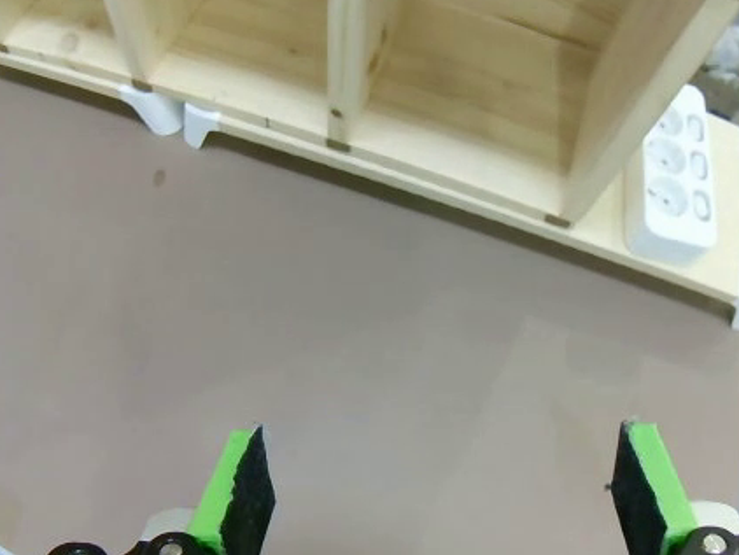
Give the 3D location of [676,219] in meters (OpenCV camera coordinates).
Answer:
(0.248, -0.047, 0.473)

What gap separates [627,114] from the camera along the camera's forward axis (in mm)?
367

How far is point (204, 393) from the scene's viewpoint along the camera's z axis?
19.46 inches

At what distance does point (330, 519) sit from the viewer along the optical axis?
1.522 ft

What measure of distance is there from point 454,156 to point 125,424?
0.345 meters

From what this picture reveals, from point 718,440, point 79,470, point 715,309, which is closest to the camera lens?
point 79,470

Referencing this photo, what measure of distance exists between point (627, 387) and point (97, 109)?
22.36 inches

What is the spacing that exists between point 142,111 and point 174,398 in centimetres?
26.2

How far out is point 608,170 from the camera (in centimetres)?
42.0

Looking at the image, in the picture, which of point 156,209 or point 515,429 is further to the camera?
point 156,209

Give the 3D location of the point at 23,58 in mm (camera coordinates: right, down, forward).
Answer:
(-347, -213, 543)

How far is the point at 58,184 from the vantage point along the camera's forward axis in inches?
21.81

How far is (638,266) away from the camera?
0.513 m

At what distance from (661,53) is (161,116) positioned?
429 millimetres

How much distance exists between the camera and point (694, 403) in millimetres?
512

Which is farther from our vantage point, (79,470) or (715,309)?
(715,309)

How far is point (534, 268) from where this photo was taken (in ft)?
1.807

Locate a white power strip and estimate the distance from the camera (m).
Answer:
(675,177), 0.490 m
